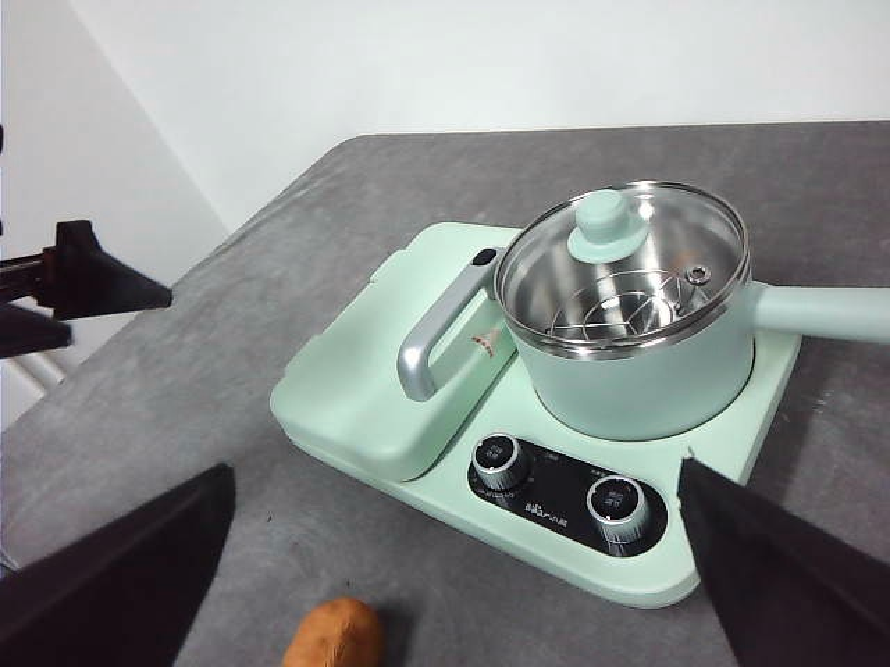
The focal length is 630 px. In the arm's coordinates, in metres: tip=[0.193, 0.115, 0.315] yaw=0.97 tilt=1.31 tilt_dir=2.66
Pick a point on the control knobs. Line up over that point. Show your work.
Control knobs: at (618, 507)
Spot straight below the gripper: below the image
Gap right in the image ≈ 0.012 m
Gap up in the image ≈ 0.144 m
Image right, in the arm's axes = (cos(yaw), sin(yaw)) = (cos(0.97), sin(0.97)) = (0.565, 0.825)
Image up, in the arm's axes = (-sin(yaw), cos(yaw)) = (-0.825, 0.565)
Move = gap right × image right + gap up × image up = 0.012 × (0.565, 0.825) + 0.144 × (-0.825, 0.565) = (-0.112, 0.091) m
New position = tip + move = (0.193, 0.115) + (-0.112, 0.091) = (0.081, 0.206) m
Length of the move = √((-0.112)² + 0.091²) = 0.144 m
Lined up before moving (within 0.02 m)? 0.144 ≥ 0.02, so no
